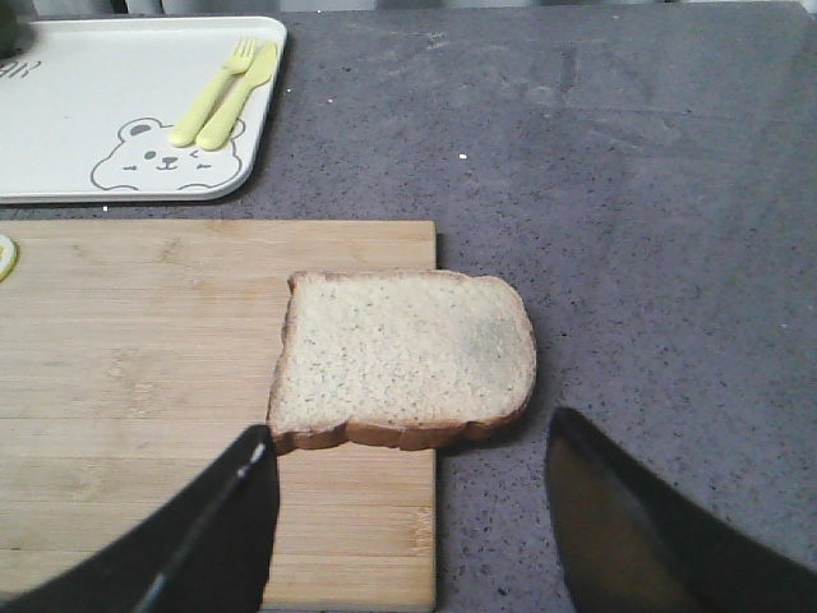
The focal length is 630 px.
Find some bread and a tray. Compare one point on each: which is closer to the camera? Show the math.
Bread: at (406, 360), depth ≈ 33.2 cm
Tray: at (95, 92), depth ≈ 56.4 cm
Depths: 33.2 < 56.4
Closer to the camera: bread
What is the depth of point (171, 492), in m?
0.31
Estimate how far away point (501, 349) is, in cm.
33.5
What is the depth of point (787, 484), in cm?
31.2
